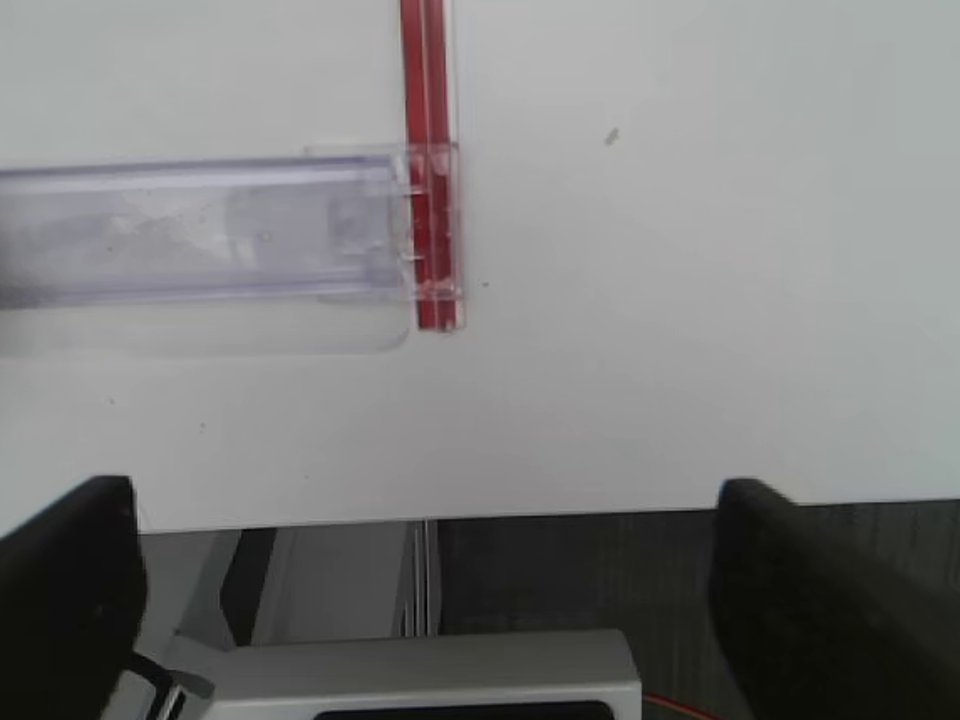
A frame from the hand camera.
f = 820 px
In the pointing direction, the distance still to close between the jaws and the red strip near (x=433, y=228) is 9.7 centimetres.
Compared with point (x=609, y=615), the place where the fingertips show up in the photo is higher.
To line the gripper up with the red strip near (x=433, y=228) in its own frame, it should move 0.2 centimetres right and 2.0 centimetres up.
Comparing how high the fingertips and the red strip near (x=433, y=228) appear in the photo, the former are lower.
